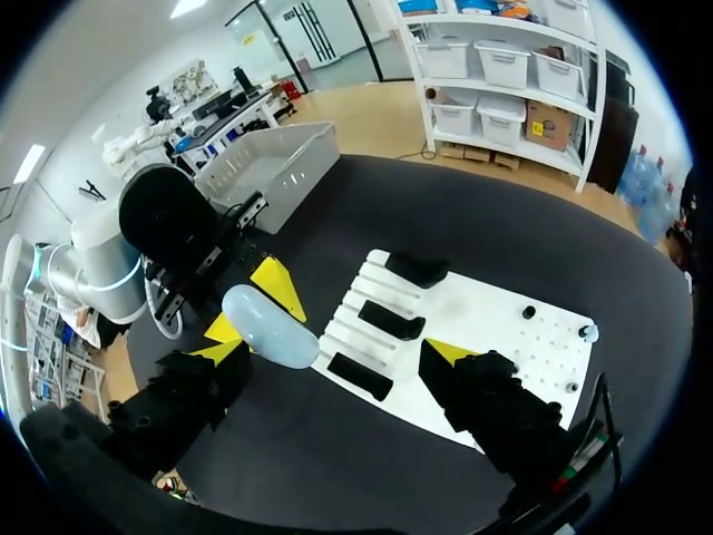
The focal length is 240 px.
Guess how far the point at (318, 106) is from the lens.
The camera is 110.6 in from the point at (318, 106).

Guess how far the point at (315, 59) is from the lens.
The camera is 108.5 in from the point at (315, 59).

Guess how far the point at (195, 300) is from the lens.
The camera is 6.2 in from the point at (195, 300).

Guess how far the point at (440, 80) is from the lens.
The camera is 38.3 in from the point at (440, 80).

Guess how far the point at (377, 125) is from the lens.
The camera is 77.7 in from the point at (377, 125).

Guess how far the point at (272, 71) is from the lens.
The camera is 124.0 in from the point at (272, 71).

